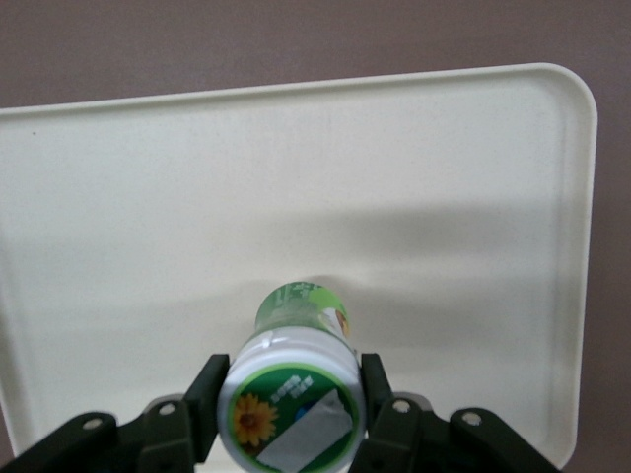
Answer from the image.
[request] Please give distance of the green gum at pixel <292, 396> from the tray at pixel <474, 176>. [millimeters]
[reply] Around 169 millimetres.
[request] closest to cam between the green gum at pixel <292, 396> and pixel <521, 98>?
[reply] The green gum at pixel <292, 396>.
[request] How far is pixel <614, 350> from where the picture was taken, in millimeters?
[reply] Around 249 millimetres.
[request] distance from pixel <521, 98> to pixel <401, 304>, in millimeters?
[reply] Around 142 millimetres.
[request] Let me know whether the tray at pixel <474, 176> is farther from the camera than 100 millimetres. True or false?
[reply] True.
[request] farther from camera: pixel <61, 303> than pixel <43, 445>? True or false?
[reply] True.
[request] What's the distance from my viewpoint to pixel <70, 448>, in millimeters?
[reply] Around 90 millimetres.
